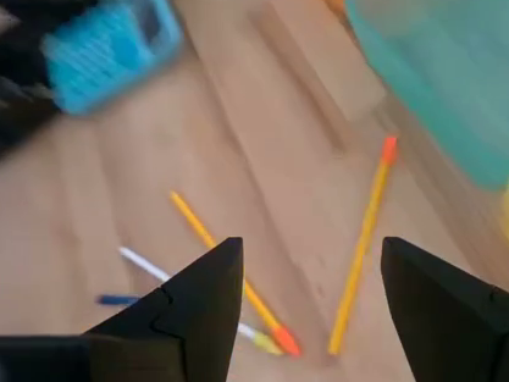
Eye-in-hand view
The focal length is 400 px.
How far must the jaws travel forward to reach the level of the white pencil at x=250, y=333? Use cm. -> about 14.3 centimeters
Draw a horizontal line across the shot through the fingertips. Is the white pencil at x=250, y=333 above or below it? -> below
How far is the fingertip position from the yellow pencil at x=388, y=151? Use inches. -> about 8.9 inches
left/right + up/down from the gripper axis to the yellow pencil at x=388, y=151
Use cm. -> right by 7.3 centimeters / down by 3.2 centimeters
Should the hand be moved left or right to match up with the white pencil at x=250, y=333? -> left
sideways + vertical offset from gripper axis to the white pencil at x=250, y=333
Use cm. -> left by 3.5 centimeters / down by 15.5 centimeters
